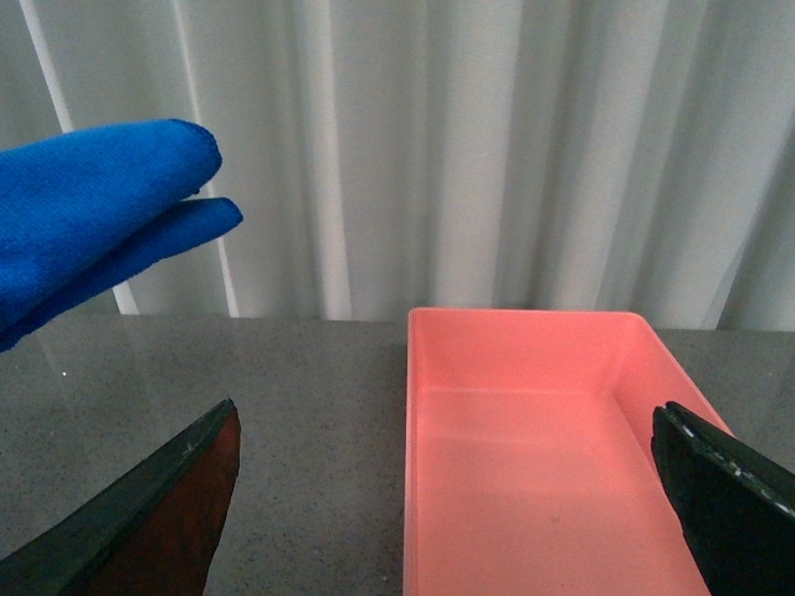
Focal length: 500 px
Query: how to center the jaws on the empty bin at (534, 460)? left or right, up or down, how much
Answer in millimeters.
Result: right by 124 millimeters, then down by 299 millimeters
